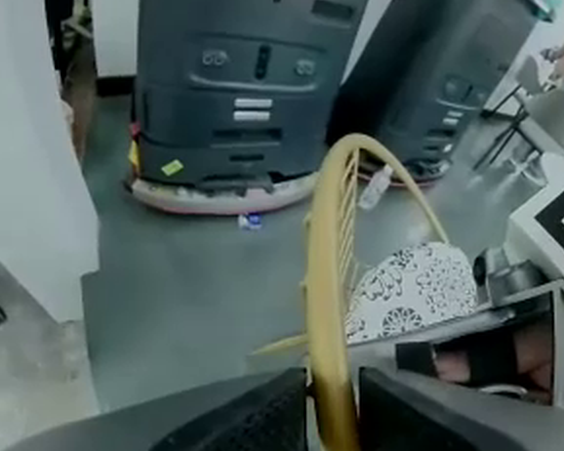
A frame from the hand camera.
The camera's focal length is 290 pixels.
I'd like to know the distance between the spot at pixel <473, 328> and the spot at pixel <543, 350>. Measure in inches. 1.3
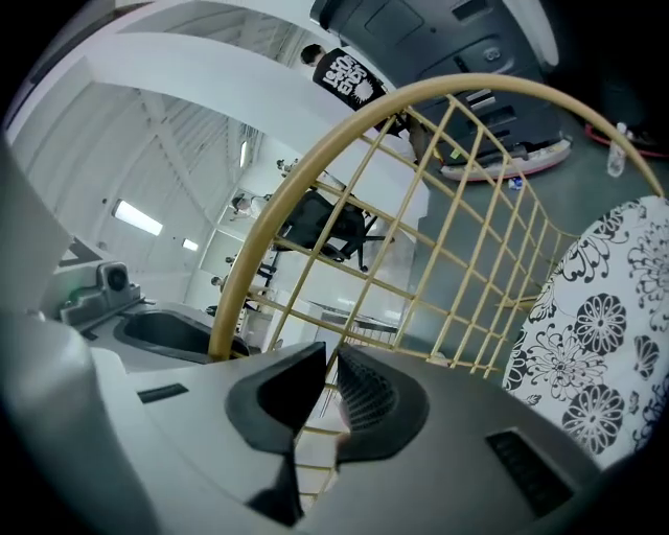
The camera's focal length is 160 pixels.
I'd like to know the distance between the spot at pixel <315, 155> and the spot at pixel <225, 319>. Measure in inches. 4.2
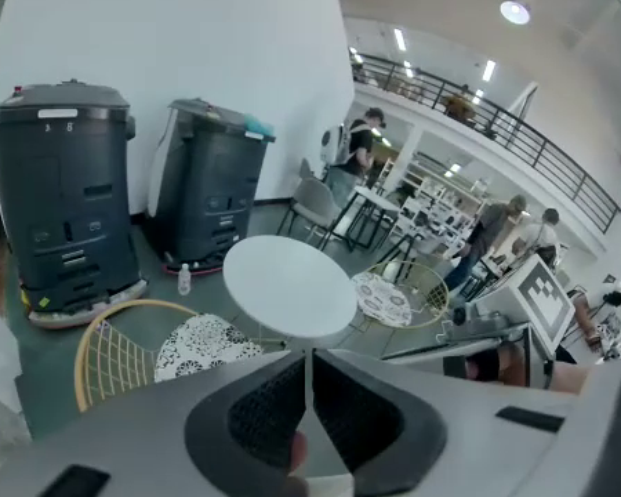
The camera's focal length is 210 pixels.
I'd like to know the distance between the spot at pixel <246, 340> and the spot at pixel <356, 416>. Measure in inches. 26.5
